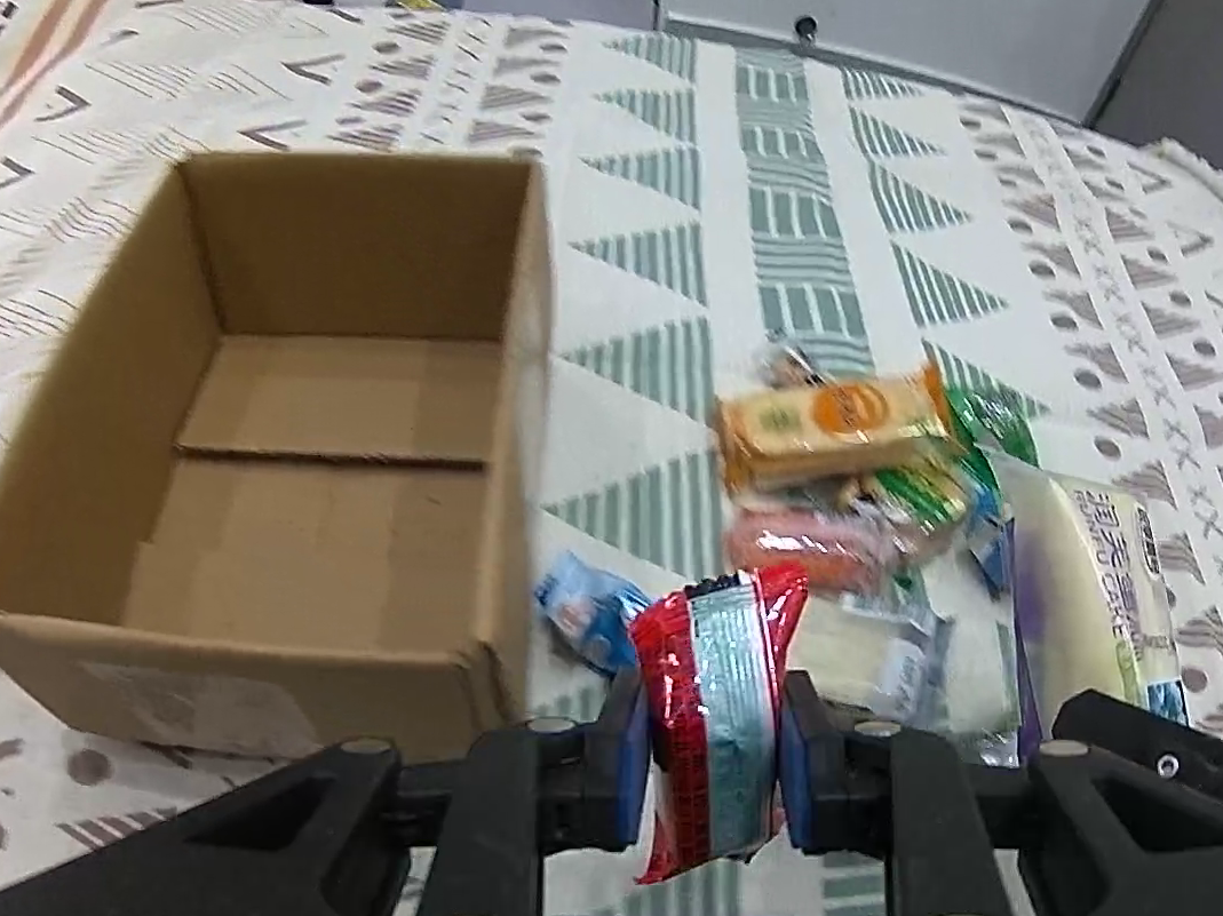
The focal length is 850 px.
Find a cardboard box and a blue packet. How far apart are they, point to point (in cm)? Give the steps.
Cardboard box: pixel (253, 525), depth: about 28.2 cm
Blue packet: pixel (589, 603), depth: about 27.4 cm
Difference in the image plane: about 13.2 cm
Depth difference = 28.2 - 27.4 = 0.8 cm
Distance = sqrt(difference in the image plane^2 + depth difference^2) = sqrt(13.2^2 + 0.8^2) = 13.2 cm
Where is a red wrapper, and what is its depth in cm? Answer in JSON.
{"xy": [711, 644], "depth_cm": 13.5}
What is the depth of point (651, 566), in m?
0.32
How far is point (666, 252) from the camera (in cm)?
43.8
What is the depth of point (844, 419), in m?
0.34
